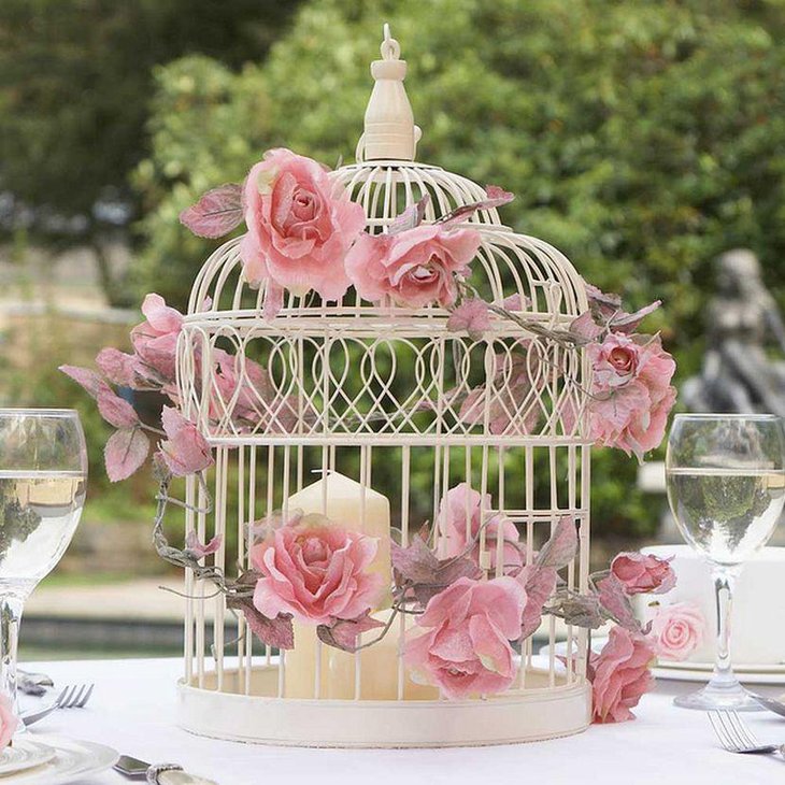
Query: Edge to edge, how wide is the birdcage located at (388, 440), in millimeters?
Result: approximately 276 millimeters
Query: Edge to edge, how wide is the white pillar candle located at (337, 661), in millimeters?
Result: approximately 62 millimeters
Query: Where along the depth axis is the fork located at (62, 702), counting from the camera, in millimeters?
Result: approximately 1623 millimeters
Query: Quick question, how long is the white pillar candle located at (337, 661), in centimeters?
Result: approximately 14 centimeters
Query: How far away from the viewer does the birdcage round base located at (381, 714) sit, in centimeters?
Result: approximately 150 centimeters
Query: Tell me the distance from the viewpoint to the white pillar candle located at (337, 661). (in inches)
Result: approximately 61 inches
